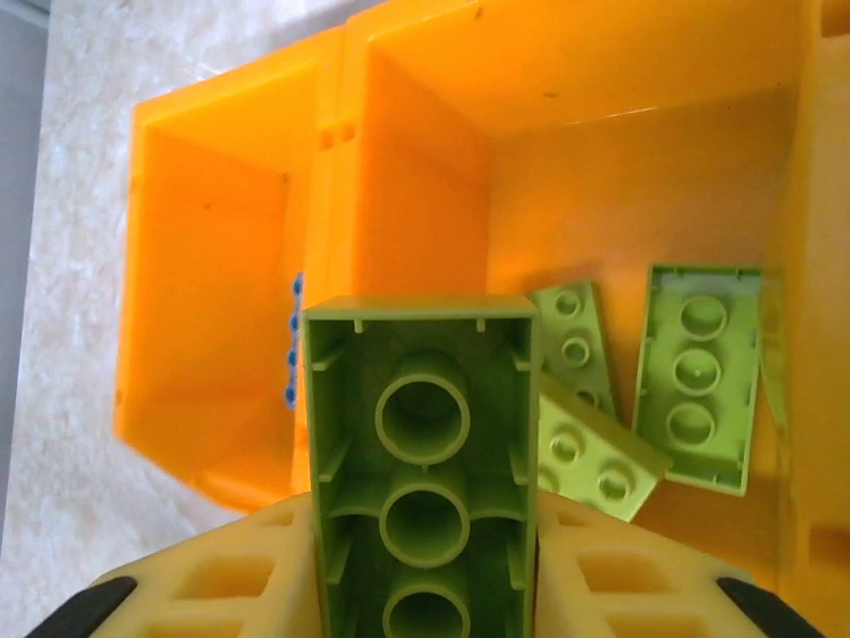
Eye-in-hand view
Query: How far off is the lime lego at (423, 465) from whoever took this picture? Answer in cm. Format: JSON
Result: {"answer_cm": 7.7}
Query: Tool frame: the lime lego at (423, 465)'s up/down offset from the tool axis? Answer in cm. Format: JSON Positive means down.
Result: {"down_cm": -2.0}
Query: sideways move needed to align with the lime lego at (423, 465)? Answer in cm. Format: JSON Count right as positive.
Result: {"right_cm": -0.1}
